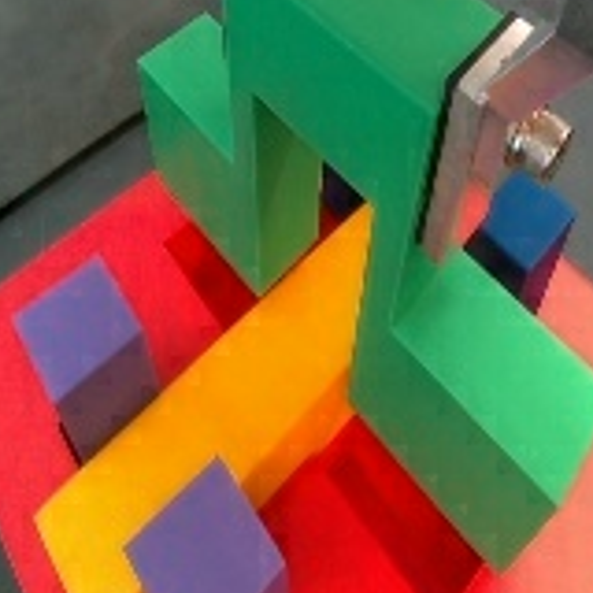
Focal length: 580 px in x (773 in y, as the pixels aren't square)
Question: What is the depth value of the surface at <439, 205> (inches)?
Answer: 4.8 inches

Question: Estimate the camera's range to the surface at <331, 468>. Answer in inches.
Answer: 9.8 inches

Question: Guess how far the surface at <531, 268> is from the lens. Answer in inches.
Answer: 7.5 inches

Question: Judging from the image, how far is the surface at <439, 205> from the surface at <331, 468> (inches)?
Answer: 5.7 inches

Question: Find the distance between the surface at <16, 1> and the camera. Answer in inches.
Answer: 13.4 inches

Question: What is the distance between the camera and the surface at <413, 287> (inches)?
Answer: 6.0 inches

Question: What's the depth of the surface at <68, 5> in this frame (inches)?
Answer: 13.9 inches

